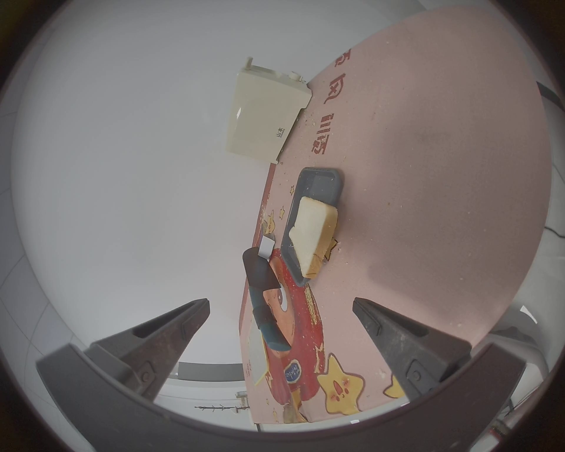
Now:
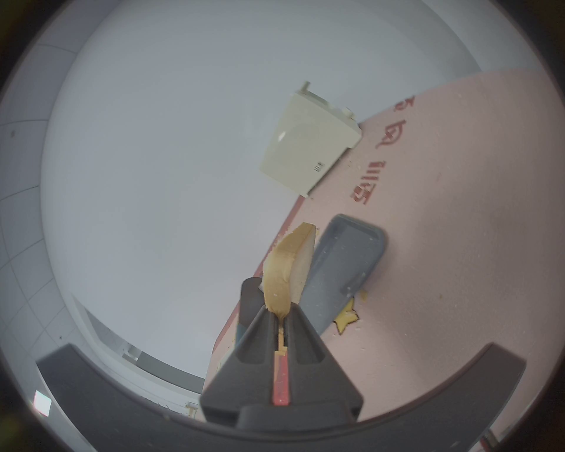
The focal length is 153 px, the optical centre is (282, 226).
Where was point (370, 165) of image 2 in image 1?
[322, 120]
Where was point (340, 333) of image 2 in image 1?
[328, 259]
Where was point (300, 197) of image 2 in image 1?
[271, 165]
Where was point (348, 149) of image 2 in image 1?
[302, 110]
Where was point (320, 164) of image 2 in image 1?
[280, 130]
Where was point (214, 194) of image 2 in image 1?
[191, 186]
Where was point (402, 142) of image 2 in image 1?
[344, 94]
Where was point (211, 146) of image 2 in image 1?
[174, 142]
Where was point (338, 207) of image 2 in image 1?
[303, 163]
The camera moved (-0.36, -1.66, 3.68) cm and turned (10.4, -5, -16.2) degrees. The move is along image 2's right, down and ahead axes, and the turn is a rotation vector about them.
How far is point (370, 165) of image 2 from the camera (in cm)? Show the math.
In image 1: (322, 120)
Lens distortion: too large to triangulate
Depth by eye ≈ 20.0 cm
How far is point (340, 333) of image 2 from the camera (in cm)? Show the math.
In image 1: (328, 259)
Lens distortion: too large to triangulate
Depth by eye ≈ 11.9 cm
